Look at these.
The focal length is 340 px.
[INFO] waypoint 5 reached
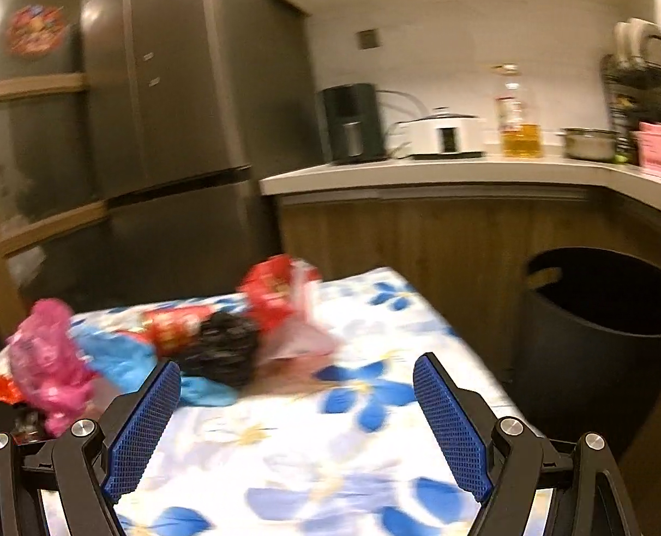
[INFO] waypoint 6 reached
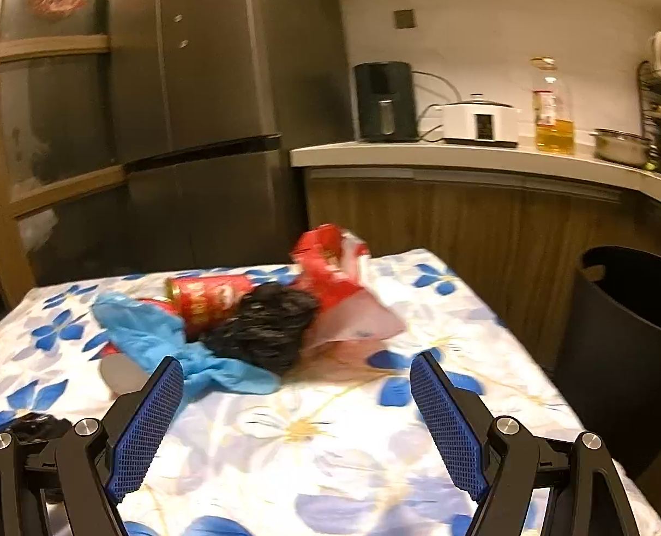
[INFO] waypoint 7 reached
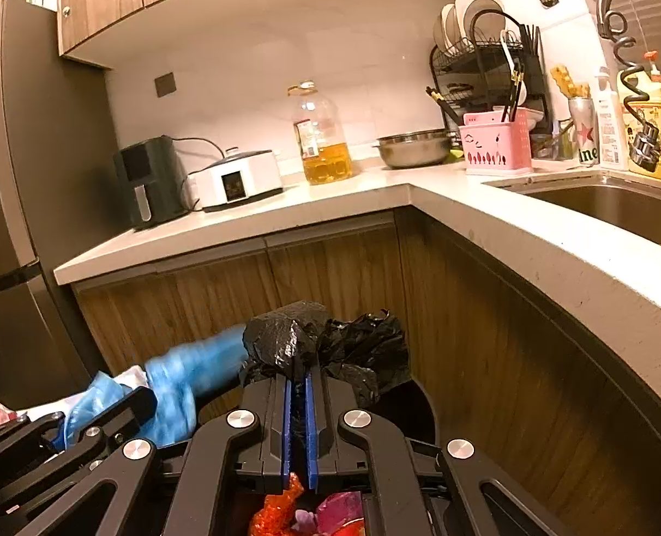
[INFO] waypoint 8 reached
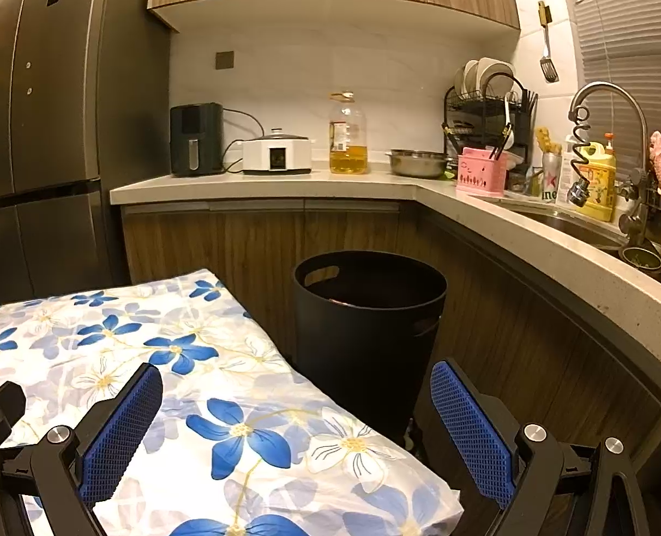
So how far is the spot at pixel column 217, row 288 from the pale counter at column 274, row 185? 436 mm
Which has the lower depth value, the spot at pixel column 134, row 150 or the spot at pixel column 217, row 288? the spot at pixel column 217, row 288
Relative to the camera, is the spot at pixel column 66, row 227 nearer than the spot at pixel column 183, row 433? nope
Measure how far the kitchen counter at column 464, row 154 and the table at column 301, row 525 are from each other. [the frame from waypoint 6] 802 mm
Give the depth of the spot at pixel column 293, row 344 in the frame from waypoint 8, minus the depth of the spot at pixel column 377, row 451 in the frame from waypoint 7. 1081 mm
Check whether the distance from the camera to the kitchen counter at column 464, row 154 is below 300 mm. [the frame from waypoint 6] nope
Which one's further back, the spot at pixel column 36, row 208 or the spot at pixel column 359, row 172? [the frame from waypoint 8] the spot at pixel column 359, row 172
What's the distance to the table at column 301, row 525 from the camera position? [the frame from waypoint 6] 144 mm
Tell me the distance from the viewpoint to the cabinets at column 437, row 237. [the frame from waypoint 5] 858 mm
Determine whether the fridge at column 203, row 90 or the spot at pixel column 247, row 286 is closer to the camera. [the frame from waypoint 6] the spot at pixel column 247, row 286
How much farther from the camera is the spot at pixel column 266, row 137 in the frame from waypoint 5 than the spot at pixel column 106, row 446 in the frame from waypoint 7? 876 mm
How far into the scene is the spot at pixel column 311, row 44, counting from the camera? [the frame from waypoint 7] 1059 mm
